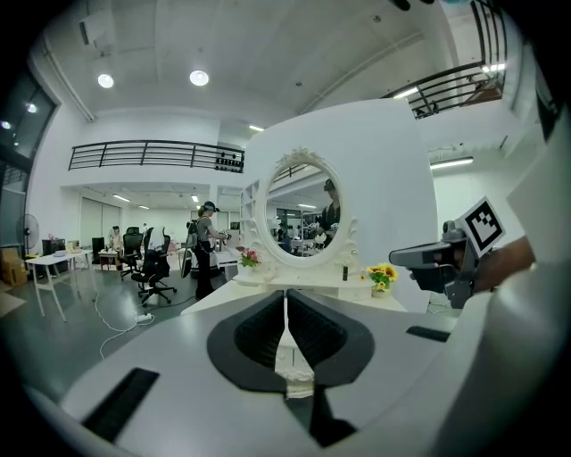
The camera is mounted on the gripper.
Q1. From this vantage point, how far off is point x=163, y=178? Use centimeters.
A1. 268.3 centimeters

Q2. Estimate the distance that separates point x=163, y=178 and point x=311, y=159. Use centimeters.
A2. 395.5 centimeters

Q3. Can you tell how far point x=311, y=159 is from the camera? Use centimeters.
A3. 73.3 centimeters

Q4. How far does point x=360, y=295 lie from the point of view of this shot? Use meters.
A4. 0.581 meters

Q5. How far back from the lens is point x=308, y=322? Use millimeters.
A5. 79 millimeters

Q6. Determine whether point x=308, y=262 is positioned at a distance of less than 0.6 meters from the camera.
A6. no

